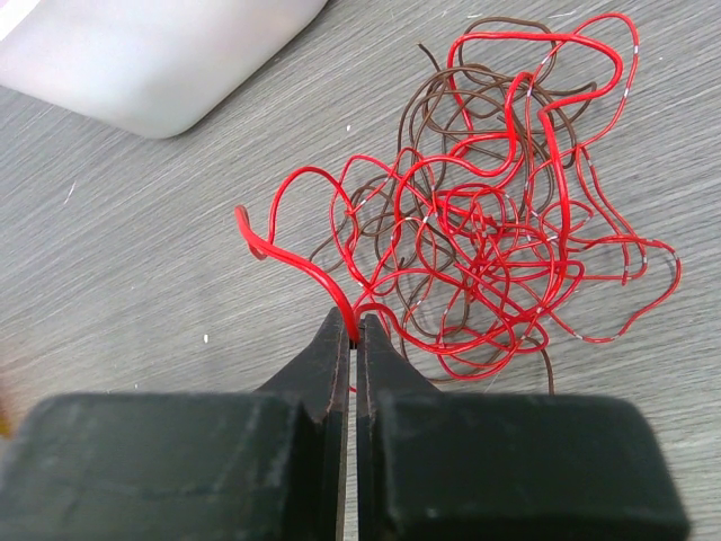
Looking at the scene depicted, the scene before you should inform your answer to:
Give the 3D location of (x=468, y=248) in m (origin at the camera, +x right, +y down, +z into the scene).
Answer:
(0.054, -0.011, 0.227)

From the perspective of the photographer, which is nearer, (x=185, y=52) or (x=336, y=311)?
(x=336, y=311)

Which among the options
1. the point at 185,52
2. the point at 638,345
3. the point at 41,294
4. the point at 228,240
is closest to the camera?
the point at 638,345

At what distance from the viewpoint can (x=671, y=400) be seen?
7.12 inches

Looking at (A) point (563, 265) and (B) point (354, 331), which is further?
(A) point (563, 265)

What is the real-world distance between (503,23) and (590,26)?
0.148 ft

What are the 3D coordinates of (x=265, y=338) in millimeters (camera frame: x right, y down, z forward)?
(-62, 44, 284)

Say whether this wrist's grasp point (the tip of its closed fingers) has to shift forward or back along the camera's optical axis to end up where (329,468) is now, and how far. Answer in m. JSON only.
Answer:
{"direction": "back", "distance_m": 0.094}

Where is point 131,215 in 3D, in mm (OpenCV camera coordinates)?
(-195, -46, 370)

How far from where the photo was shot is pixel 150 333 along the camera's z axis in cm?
33.6

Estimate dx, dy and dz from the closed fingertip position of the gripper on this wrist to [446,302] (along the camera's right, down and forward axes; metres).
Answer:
(0.047, -0.001, 0.082)

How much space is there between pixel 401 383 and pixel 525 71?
0.206 meters

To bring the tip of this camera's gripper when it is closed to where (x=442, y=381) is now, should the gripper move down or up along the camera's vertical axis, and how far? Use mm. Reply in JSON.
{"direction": "down", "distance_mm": 39}

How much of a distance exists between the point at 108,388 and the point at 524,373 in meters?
0.316

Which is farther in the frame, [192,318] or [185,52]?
[192,318]

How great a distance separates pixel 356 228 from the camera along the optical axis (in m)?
0.261

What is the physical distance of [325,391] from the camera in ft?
0.268

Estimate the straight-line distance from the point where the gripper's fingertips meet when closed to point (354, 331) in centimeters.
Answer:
2.7

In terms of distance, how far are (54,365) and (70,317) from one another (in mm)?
46

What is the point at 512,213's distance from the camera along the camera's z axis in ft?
0.727

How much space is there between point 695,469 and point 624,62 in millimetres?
182

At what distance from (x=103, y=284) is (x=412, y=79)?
303 mm

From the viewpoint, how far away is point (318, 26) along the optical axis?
302 mm

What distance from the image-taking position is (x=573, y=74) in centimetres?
21.8

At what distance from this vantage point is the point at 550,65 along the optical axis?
0.716ft

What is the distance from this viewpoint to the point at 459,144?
0.219 m

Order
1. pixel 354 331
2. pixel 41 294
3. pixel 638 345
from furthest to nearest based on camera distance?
1. pixel 41 294
2. pixel 638 345
3. pixel 354 331
